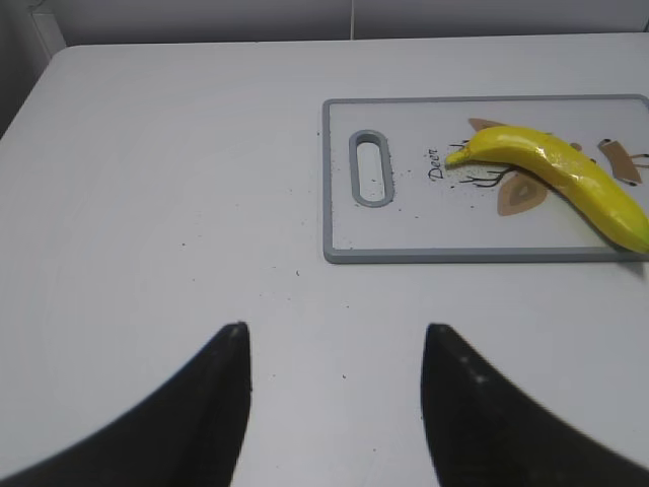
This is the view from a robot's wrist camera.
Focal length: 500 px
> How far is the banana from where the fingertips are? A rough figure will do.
40 centimeters.
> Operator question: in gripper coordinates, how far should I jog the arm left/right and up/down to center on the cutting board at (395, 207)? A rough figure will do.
6 centimeters to the right, 7 centimeters down.
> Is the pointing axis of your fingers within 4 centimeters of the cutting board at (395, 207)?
Nope.
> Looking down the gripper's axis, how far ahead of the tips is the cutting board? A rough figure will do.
34 centimeters.
